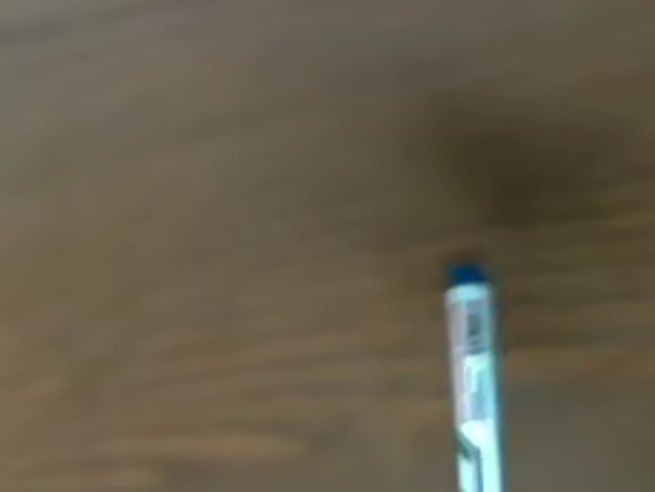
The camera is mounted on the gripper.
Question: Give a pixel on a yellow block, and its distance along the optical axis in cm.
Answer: Not visible

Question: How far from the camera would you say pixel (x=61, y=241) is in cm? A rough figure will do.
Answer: Approximately 42 cm

